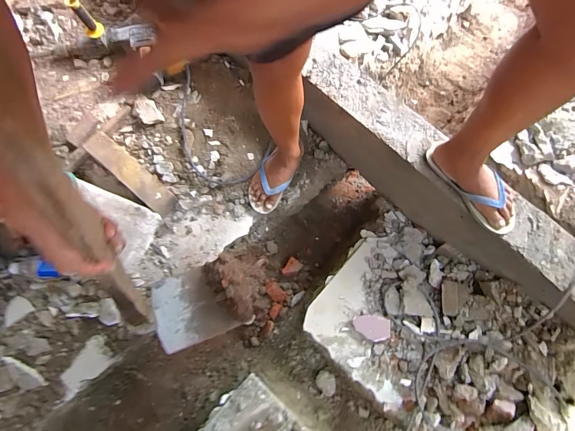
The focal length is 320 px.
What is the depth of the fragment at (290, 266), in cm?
106.3
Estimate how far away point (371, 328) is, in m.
0.877
